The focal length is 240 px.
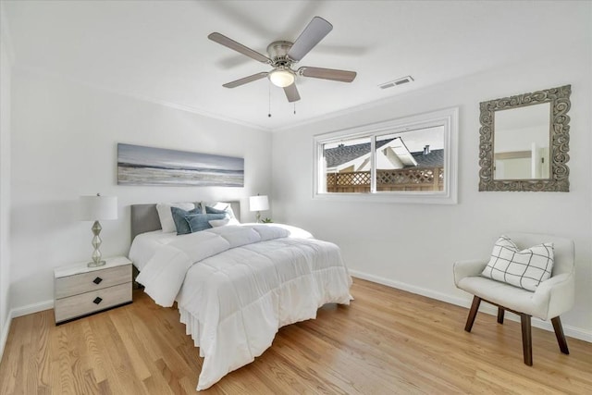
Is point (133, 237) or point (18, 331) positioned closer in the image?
point (18, 331)

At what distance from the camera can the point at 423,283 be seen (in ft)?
9.71

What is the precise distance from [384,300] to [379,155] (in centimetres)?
193

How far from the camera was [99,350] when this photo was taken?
1.92m

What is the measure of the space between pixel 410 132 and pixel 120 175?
372 centimetres

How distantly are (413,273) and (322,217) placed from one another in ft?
5.08

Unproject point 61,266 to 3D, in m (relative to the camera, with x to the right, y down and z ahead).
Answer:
(-2.49, 0.74, 2.57)

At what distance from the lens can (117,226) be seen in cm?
297

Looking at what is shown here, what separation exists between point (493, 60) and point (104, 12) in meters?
3.26

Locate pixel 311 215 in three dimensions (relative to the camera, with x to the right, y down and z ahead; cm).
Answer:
(26, 30, 417)

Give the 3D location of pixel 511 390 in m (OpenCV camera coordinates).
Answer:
(1.38, 1.24, 1.55)

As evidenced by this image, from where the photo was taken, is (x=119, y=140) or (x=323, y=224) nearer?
(x=119, y=140)

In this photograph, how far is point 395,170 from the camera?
334 centimetres

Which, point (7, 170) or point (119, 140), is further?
point (119, 140)

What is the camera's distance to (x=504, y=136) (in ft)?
7.88

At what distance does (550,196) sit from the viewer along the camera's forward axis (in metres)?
2.19

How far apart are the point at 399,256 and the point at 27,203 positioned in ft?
13.7

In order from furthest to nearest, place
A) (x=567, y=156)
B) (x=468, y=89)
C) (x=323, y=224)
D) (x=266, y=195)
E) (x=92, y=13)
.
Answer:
(x=266, y=195)
(x=323, y=224)
(x=468, y=89)
(x=567, y=156)
(x=92, y=13)

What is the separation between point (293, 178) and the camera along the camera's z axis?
447 cm

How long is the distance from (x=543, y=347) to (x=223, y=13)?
3580 mm

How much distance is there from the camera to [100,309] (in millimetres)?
2488

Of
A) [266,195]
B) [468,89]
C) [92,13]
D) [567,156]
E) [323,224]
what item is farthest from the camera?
[266,195]

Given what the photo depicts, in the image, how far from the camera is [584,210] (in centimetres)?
205
